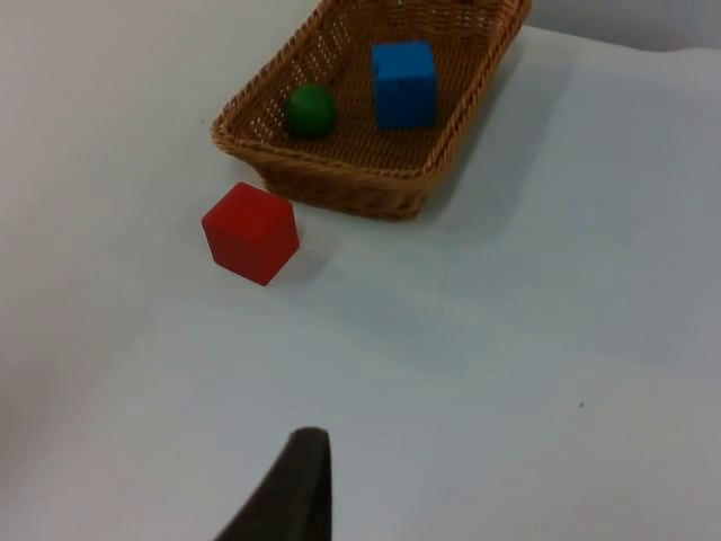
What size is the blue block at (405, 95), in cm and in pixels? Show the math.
Physical size ≈ 6.9 cm
Edges: (402, 43), (407, 127)
Size in pixels = sqrt((407 - 402)^2 + (127 - 43)^2) = 84 px
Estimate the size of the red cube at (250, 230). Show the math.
Physical size ≈ 6.5 cm
Edges: (218, 202), (285, 261)
Size in pixels = sqrt((285 - 218)^2 + (261 - 202)^2) = 89 px
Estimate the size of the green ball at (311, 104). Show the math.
Physical size ≈ 4.4 cm
Edges: (311, 83), (311, 138)
Size in pixels = 138 - 83 = 55 px
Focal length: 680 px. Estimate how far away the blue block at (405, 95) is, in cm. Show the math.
Distance = focal length * physical size / size in pixels = 680 * 6.9 / 84 = 55.9 cm
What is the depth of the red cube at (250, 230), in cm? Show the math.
Distance = focal length * physical size / size in pixels = 680 * 6.5 / 89 = 49.7 cm
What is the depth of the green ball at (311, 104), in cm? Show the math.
Distance = focal length * physical size / size in pixels = 680 * 4.4 / 55 = 54.4 cm
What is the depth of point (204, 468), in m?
0.420
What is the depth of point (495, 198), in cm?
55.8
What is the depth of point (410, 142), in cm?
58.8
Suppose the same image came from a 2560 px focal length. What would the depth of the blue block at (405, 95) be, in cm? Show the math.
Distance = focal length * physical size / size in pixels = 2560 * 6.9 / 84 = 210.3 cm
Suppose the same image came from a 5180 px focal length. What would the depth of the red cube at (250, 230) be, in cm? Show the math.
Distance = focal length * physical size / size in pixels = 5180 * 6.5 / 89 = 378.3 cm
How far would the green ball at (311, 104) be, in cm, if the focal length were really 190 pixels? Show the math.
Distance = focal length * physical size / size in pixels = 190 * 4.4 / 55 = 15.2 cm
